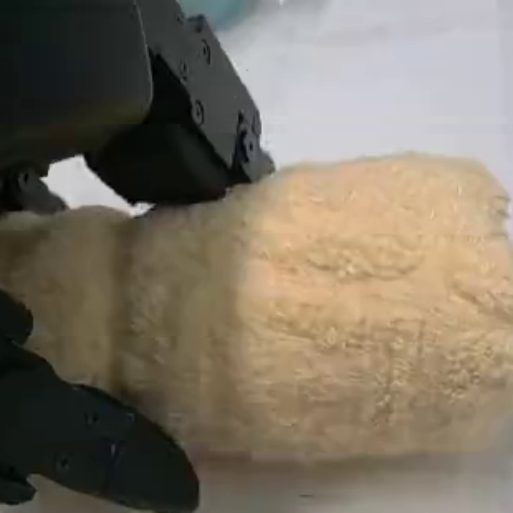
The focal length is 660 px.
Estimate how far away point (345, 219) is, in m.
0.123
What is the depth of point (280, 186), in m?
0.130
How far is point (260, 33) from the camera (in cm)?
29.1
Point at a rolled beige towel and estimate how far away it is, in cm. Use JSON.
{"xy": [321, 310], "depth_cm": 11.9}
